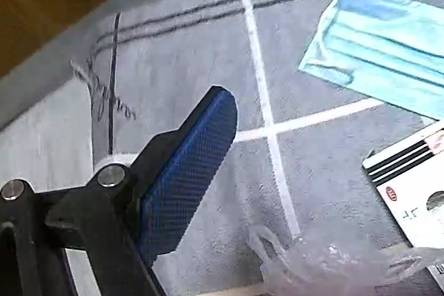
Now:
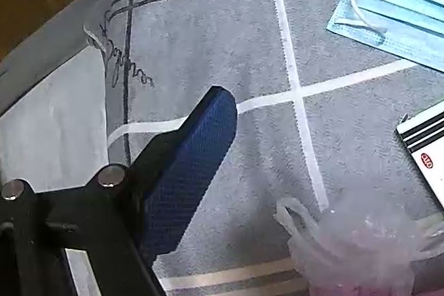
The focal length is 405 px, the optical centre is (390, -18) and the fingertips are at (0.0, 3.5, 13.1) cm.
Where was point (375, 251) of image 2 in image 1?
[341, 276]
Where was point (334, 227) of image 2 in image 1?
[304, 254]
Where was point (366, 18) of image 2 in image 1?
[335, 59]
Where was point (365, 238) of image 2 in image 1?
[333, 263]
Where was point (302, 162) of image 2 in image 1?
[275, 193]
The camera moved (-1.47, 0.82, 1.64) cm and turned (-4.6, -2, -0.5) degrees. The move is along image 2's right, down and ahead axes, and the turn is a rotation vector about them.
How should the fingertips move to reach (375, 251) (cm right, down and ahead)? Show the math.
Match in image 1: (341, 276)
Lens distortion: too large to triangulate
Depth ≈ 16.8 cm
Right of the camera ≈ -0.8 cm
Down from the camera ≈ 13.3 cm
Offset = (right, down, depth) - fingertips = (-0.8, 13.3, 16.8) - (0.0, 3.5, 13.1) = (-0.8, 9.8, 3.7) cm
Between the fingers? no
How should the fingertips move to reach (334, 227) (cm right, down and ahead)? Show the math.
Match in image 1: (304, 254)
Lens distortion: too large to triangulate
Depth ≈ 17.5 cm
Right of the camera ≈ -2.8 cm
Down from the camera ≈ 12.3 cm
Offset = (right, down, depth) - fingertips = (-2.8, 12.3, 17.5) - (0.0, 3.5, 13.1) = (-2.8, 8.8, 4.4) cm
Between the fingers? no
